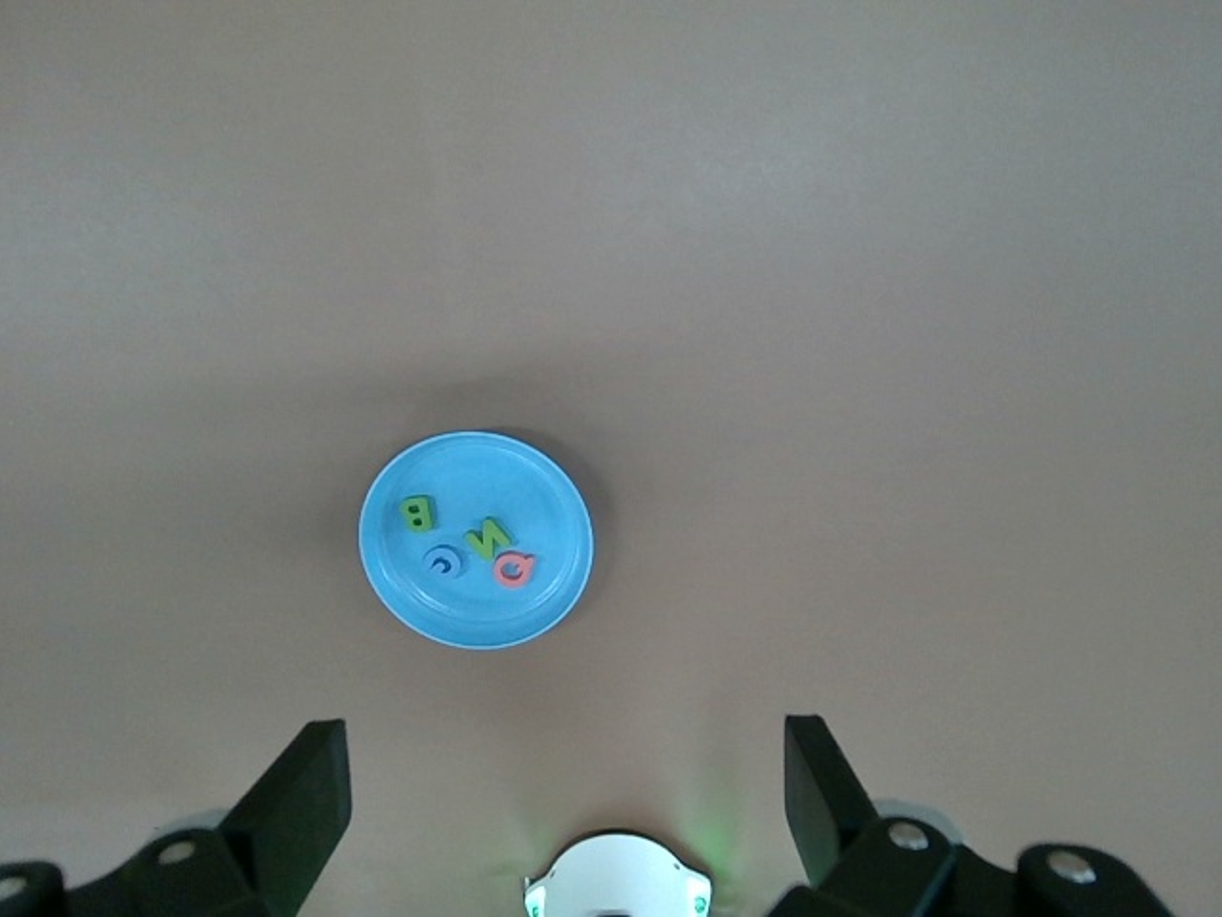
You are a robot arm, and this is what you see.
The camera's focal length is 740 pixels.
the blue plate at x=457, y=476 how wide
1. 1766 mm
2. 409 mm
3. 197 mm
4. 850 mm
3
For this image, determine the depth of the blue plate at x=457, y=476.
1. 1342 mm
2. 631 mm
2
